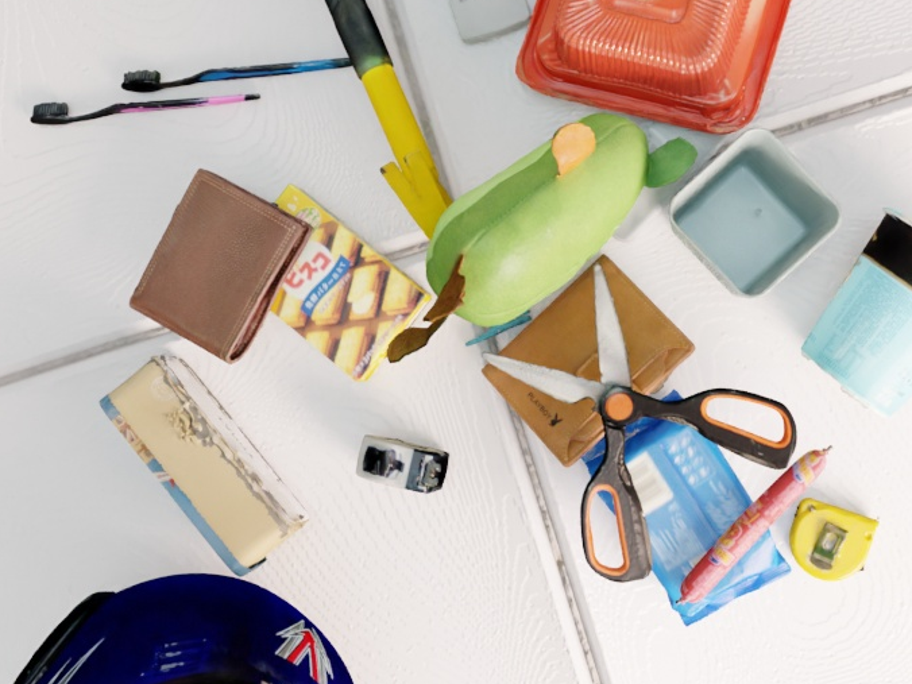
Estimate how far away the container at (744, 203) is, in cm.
87.8
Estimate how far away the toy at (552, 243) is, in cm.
84.8
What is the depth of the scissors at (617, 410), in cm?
86.5
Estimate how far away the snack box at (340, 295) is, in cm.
95.1
